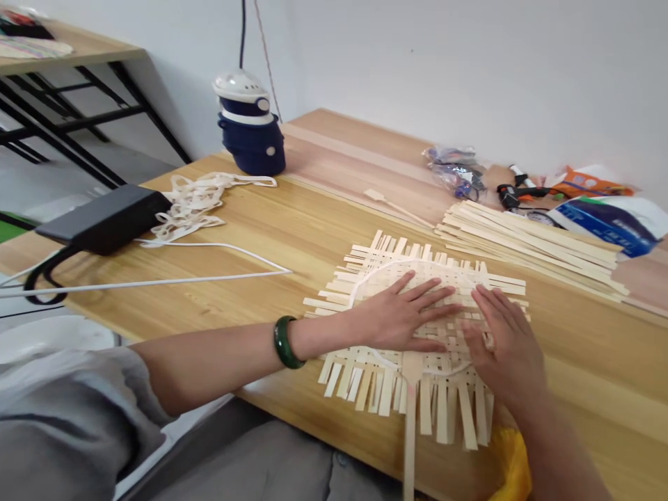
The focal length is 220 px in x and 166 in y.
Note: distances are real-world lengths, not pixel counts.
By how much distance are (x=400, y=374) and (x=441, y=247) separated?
26.5 centimetres

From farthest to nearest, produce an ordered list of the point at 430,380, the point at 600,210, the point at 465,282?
the point at 600,210
the point at 465,282
the point at 430,380

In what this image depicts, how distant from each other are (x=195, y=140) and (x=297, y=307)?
140.4 cm

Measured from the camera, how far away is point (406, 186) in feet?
1.557

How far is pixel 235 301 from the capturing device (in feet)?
1.056

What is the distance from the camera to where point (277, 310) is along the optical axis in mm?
312

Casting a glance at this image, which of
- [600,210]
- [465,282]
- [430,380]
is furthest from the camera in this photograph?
[600,210]

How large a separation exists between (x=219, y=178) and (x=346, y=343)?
0.438 meters

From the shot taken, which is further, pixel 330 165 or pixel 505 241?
pixel 330 165

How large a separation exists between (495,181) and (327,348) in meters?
0.627

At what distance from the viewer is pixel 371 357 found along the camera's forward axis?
0.267 metres

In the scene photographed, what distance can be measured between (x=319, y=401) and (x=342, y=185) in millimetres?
463

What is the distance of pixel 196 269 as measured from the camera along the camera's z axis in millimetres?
358

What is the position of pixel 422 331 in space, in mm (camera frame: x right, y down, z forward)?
(121, 148, 285)

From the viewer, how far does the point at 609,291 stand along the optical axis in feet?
1.057

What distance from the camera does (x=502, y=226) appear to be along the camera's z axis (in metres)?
0.377

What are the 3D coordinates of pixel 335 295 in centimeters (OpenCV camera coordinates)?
(0.5, 8.5, 31.4)

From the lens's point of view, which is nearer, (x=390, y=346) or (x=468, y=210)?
(x=390, y=346)

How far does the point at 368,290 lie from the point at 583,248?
0.427m

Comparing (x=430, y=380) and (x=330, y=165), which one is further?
(x=330, y=165)

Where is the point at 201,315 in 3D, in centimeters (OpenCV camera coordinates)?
(-16.7, 11.0, 31.1)

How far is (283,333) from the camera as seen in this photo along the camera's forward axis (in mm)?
226

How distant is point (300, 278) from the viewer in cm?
34.0
